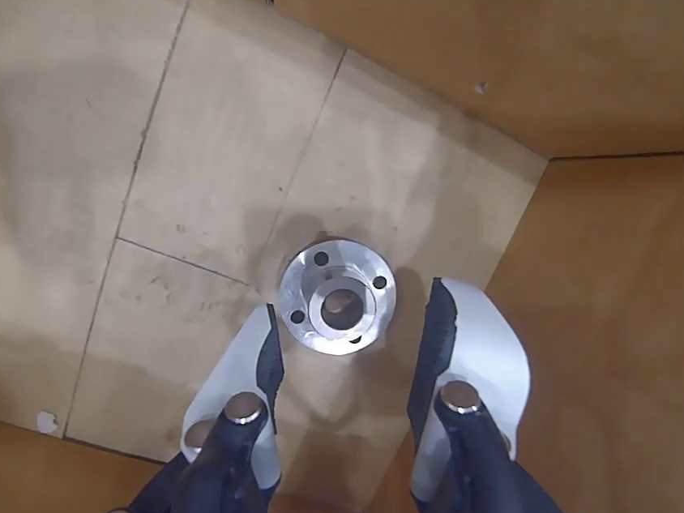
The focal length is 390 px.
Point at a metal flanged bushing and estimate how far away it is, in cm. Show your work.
Position in the image: (336, 293)
Endpoints: (279, 297), (395, 297)
Size in the image = 395 − 279 = 116 px
Real size ≈ 5.4 cm
Depth = focal length × real size ÷ size in the image = 390 × 5.4 ÷ 116 = 18.2 cm
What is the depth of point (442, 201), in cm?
18.4
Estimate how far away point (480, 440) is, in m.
0.080
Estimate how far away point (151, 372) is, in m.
0.189
